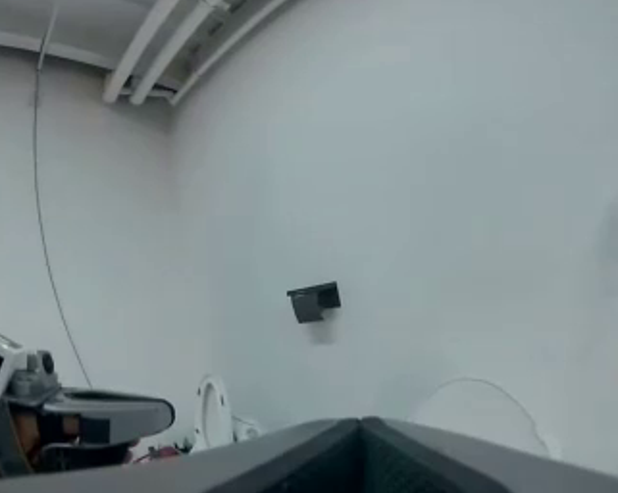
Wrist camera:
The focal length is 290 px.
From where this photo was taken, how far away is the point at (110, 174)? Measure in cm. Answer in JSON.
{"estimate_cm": 172.9}
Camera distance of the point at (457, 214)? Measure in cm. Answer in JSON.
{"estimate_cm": 83.6}
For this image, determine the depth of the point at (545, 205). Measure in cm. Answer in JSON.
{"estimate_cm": 66.4}
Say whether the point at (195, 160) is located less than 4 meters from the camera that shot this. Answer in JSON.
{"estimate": true}
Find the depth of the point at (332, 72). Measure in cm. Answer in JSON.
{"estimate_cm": 116.0}
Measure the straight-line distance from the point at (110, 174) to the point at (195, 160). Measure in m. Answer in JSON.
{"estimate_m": 0.560}
